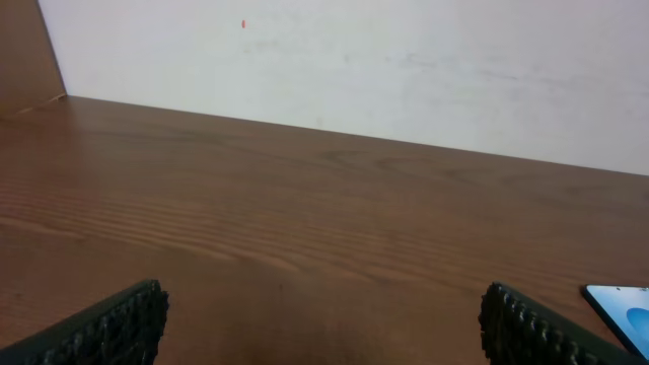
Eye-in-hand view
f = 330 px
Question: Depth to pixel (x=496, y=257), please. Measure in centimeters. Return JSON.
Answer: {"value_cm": 36.4}

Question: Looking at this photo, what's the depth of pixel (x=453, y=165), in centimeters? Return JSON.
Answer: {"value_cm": 54.4}

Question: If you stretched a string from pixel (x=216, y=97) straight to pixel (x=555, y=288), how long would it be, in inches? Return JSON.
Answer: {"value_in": 22.5}

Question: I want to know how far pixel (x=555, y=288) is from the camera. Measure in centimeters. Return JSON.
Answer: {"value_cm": 33.2}

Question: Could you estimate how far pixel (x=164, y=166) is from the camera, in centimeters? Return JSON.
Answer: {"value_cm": 44.1}

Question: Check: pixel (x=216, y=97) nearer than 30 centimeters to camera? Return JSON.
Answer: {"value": false}

